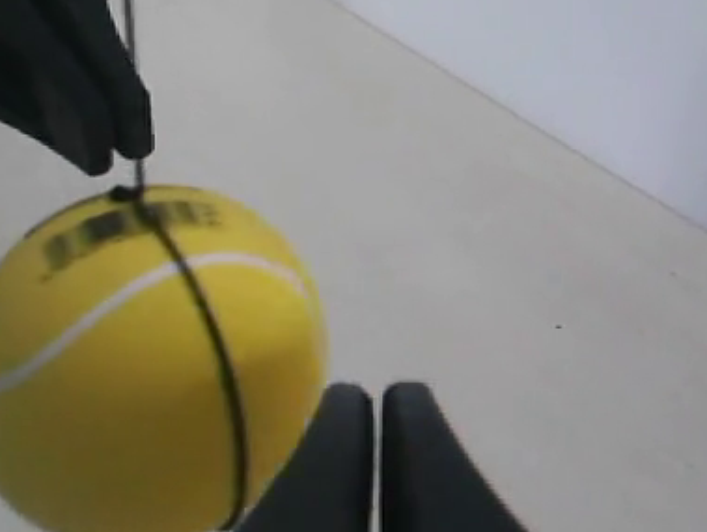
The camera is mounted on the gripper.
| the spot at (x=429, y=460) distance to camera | 9.6 centimetres |
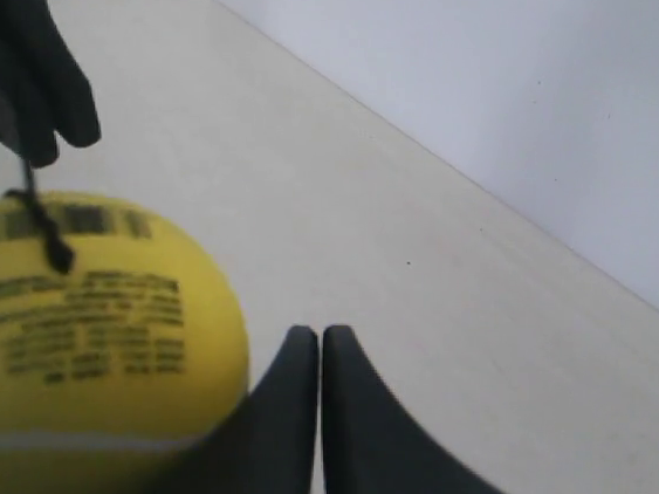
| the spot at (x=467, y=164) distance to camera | 52.8 centimetres |
